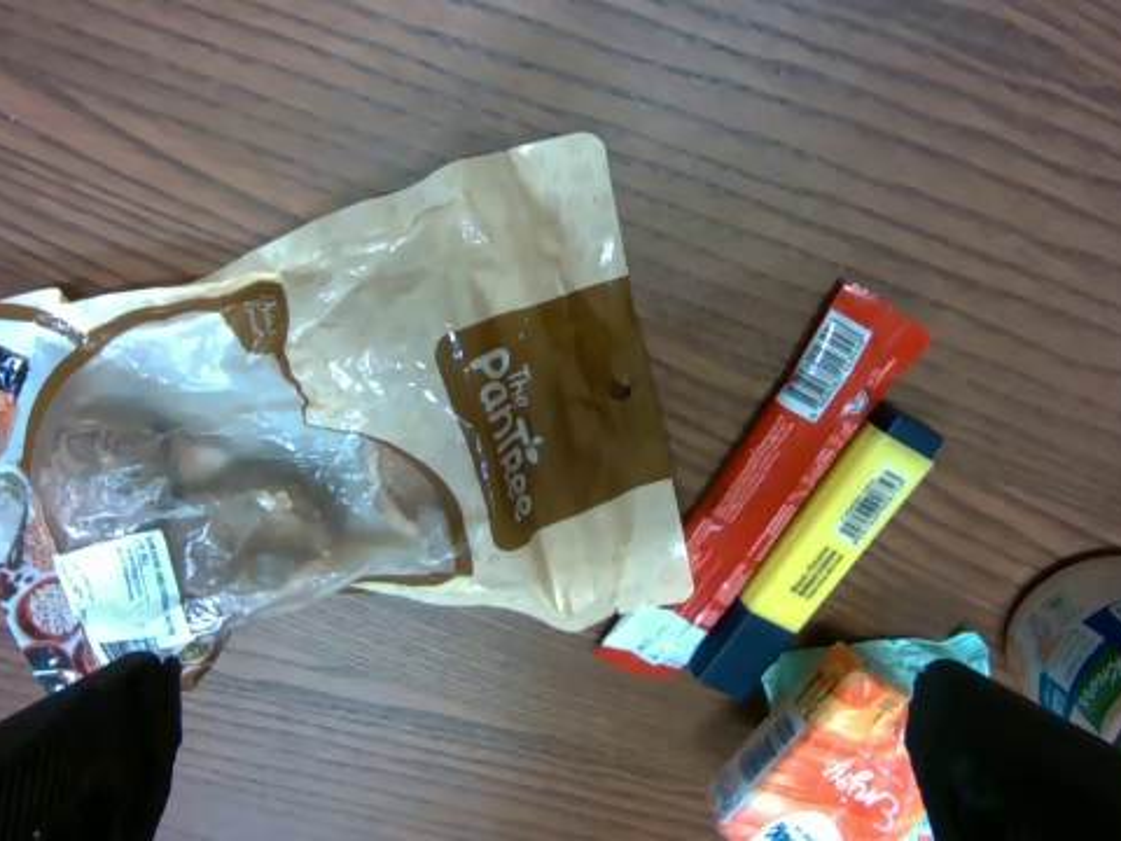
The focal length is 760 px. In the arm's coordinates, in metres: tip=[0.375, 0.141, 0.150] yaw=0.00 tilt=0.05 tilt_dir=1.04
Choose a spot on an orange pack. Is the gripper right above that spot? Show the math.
Orange pack: pixel (818, 783)
Where the gripper would land: (540, 360)
Offset right in the image ~ 0.093 m
Offset up in the image ~ -0.137 m
Image right, in the arm's axes = (cos(yaw), sin(yaw)) = (cos(0.00), sin(0.00)) = (1.000, 0.000)
Image up, in the arm's axes = (-sin(yaw), cos(yaw)) = (0.000, 1.000)
Move = offset right * image right + offset up * image up = 0.093 * (1.000, 0.000) + (-0.137) * (0.000, 1.000) = (0.093, -0.137) m
Goal = tip + move = (0.375, 0.141) + (0.093, -0.137) = (0.468, 0.004) m
Distance to move = sqrt(0.093**2 + (-0.137)**2) = 0.166 m
Lined up (within 0.02 m)? 0.166 >= 0.02, so no
